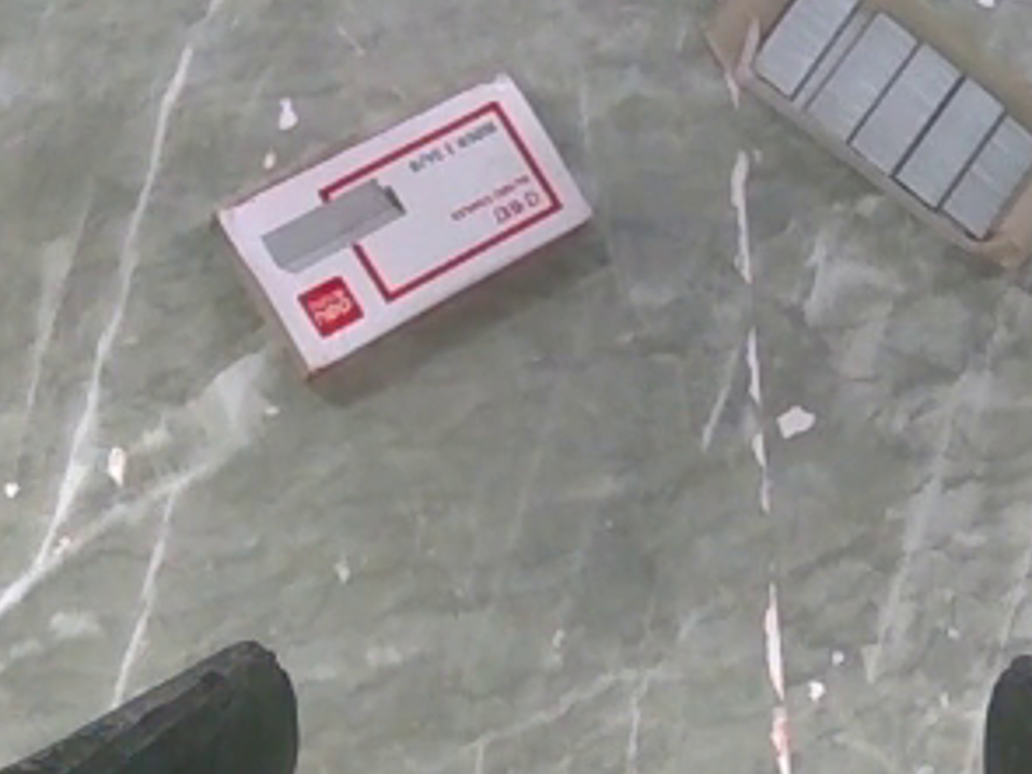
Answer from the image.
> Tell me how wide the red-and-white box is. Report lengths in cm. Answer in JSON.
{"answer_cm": 3.7}
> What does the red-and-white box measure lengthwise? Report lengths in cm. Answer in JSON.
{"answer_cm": 6.8}
